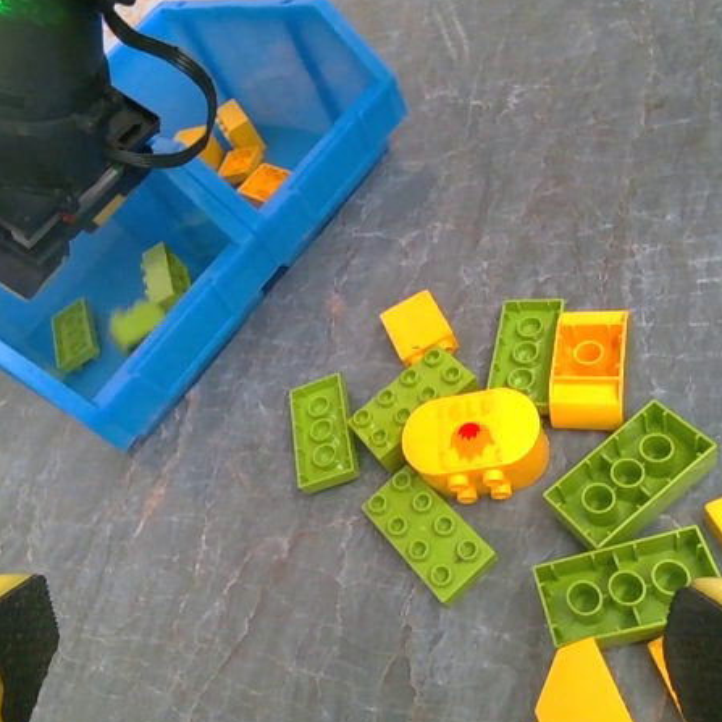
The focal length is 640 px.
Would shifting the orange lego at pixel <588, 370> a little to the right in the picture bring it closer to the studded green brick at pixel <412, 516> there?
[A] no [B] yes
[A]
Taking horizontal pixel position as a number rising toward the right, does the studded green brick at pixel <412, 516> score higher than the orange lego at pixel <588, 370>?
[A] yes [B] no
[B]
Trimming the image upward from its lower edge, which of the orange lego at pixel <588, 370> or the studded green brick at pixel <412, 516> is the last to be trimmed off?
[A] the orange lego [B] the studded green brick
[A]
